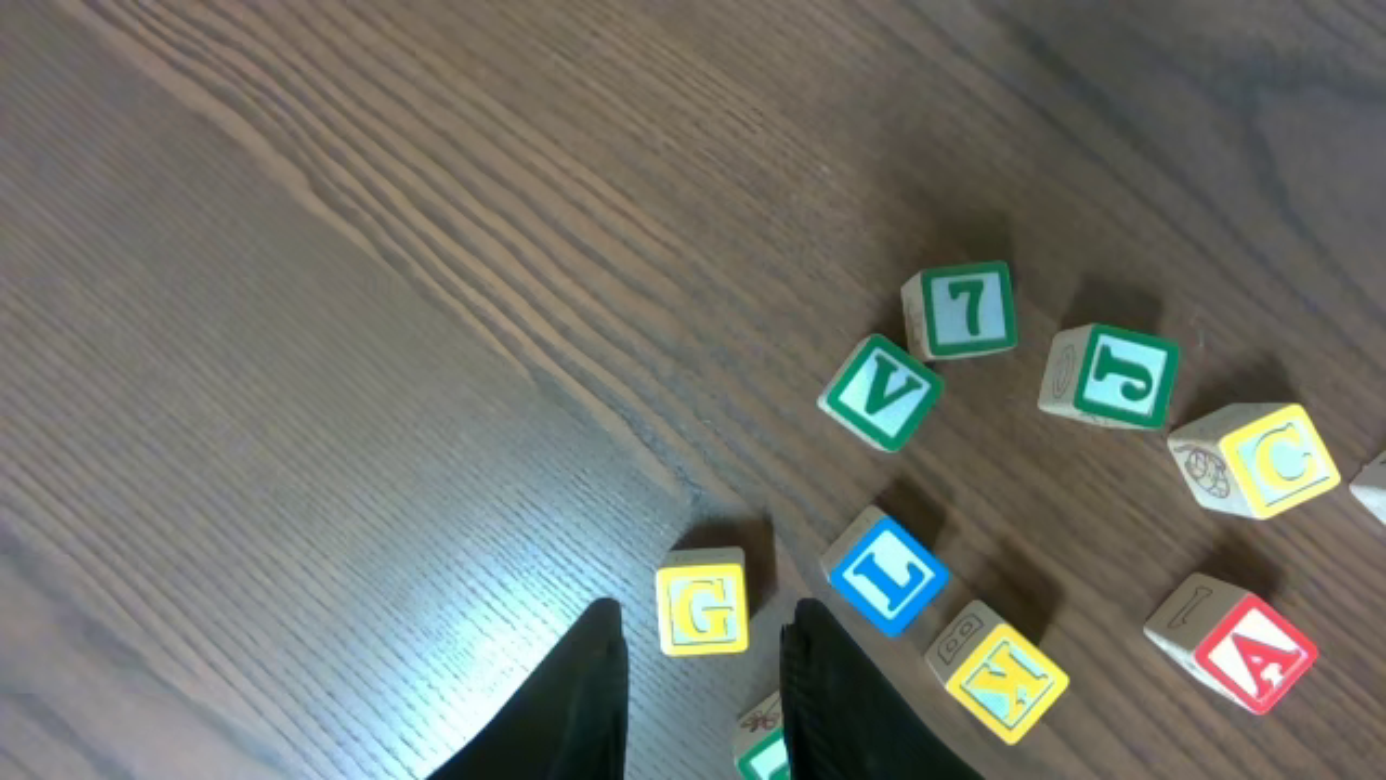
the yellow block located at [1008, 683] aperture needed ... 3.0 cm
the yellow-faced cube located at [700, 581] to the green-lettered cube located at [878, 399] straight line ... 8.6 cm
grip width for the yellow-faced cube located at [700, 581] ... 3.0 cm
